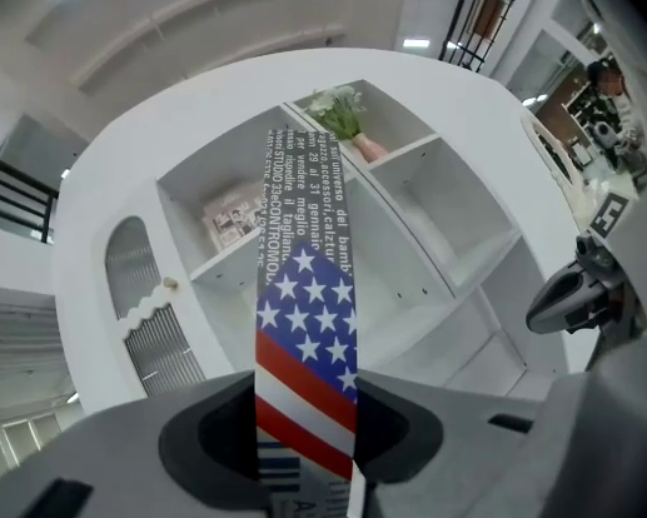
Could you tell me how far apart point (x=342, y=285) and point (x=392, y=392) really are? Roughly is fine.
I get 5 centimeters.
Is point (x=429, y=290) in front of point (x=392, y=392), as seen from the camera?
No
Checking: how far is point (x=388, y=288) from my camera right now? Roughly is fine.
54 centimeters or so.
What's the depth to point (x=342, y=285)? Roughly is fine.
Around 9 centimeters.
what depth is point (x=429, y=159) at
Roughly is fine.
49 centimeters, roughly.
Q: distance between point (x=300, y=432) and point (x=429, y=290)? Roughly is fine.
Looks like 37 centimeters.
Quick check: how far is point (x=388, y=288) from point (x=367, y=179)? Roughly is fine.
Around 31 centimeters.
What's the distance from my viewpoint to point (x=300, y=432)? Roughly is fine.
Its depth is about 6 centimeters.
